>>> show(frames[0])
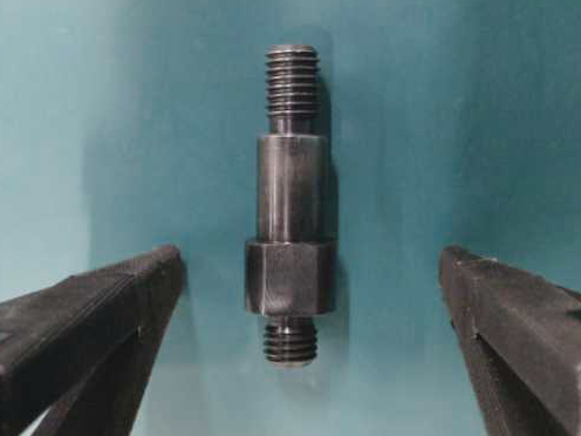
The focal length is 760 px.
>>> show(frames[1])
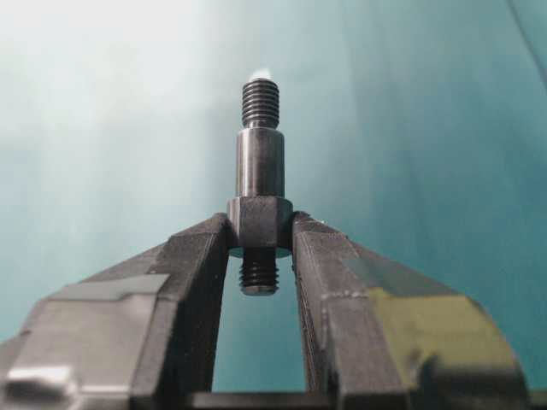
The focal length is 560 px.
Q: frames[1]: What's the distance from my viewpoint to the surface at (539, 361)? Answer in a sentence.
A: I'd estimate 0.225 metres.
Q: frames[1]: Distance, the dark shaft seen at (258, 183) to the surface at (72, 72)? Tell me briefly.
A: Estimated: 0.182 metres.
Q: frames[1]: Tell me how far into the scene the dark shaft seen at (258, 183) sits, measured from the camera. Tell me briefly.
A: Looks like 0.156 metres.
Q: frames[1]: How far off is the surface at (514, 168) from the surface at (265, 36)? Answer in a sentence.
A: I'd say 0.145 metres.
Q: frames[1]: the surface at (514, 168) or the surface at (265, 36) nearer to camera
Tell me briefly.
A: The surface at (514, 168), I think.
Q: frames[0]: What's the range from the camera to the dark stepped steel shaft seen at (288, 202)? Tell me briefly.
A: Close to 0.155 metres.
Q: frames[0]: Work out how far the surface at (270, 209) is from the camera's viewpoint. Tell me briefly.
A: Close to 0.156 metres.
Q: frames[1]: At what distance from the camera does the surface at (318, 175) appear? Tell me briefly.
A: About 0.260 metres from the camera.
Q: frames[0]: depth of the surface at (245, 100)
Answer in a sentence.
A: It's 0.167 metres away.
